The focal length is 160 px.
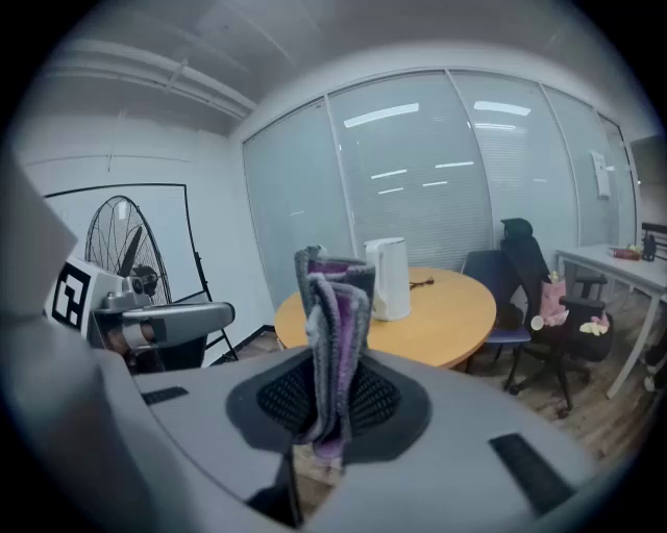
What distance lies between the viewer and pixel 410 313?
1.612 feet

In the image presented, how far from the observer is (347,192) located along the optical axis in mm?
1167

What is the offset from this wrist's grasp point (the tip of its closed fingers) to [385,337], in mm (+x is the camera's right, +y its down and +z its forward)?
(148, 148, 298)

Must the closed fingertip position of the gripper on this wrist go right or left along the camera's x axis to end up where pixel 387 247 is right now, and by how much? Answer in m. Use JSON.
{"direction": "right", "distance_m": 0.150}

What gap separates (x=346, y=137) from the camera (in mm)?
1058

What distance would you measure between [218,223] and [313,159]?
111.0cm

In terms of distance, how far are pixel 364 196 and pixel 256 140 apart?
1365 millimetres

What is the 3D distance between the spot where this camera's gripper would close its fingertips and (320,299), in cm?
4.1

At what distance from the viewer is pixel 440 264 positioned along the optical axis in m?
1.047

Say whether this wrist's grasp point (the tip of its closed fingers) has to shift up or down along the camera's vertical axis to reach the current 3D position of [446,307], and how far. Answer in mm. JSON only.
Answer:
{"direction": "down", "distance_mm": 94}

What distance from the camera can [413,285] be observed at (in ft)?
2.283

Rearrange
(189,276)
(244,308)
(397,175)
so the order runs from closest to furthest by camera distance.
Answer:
(397,175) → (189,276) → (244,308)

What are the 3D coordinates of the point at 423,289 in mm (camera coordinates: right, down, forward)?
(403, 109, 652)

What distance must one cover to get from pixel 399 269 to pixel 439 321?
20.8cm

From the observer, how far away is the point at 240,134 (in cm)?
137.8

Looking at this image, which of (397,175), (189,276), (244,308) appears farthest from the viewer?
(244,308)

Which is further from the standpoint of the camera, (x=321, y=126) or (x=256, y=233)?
(x=256, y=233)

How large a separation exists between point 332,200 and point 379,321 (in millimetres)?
1042

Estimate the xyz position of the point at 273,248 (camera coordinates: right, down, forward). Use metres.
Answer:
(-0.629, -0.181, 1.562)

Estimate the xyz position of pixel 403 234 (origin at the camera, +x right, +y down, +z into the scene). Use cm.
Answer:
(51.5, -23.1, 110.1)

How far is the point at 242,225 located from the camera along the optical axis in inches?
60.51

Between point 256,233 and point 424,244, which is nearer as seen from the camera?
point 424,244

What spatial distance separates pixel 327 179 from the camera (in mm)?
1197

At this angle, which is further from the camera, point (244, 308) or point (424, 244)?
point (244, 308)

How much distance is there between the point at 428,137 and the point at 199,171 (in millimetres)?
2071

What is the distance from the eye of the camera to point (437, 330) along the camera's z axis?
378 millimetres

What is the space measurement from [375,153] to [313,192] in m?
0.592
